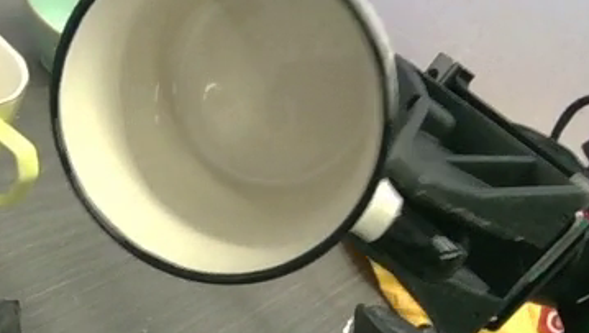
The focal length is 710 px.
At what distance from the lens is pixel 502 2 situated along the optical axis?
79.0cm

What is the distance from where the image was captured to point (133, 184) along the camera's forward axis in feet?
0.639

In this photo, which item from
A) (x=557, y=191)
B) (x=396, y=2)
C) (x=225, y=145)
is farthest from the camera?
(x=396, y=2)

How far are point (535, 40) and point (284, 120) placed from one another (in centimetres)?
64.8

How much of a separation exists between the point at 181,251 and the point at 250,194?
0.083 ft

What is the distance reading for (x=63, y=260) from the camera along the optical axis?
0.466 meters

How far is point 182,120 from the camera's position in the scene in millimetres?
202

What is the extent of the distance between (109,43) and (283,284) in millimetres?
411

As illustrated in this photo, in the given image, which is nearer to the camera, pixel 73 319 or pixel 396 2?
pixel 73 319

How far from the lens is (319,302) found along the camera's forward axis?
57.9 cm

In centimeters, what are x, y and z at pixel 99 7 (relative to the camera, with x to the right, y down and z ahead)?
(-4.8, -3.9, 17.3)

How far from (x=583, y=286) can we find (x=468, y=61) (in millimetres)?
516

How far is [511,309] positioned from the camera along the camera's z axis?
0.252m

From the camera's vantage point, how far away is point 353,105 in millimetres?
176

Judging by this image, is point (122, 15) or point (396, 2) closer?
point (122, 15)

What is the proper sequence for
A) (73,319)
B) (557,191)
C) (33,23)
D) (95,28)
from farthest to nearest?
(33,23)
(73,319)
(557,191)
(95,28)

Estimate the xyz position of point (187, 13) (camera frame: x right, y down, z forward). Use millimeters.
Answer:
(-28, -39, 186)

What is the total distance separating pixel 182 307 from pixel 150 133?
1.043 feet

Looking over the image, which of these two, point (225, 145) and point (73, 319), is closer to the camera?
point (225, 145)

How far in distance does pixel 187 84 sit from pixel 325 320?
1.320 ft

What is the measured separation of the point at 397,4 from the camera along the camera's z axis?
85.2 centimetres

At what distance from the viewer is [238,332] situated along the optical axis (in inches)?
20.00

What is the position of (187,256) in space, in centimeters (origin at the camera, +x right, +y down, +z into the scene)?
(-2.9, 2.4, 18.9)
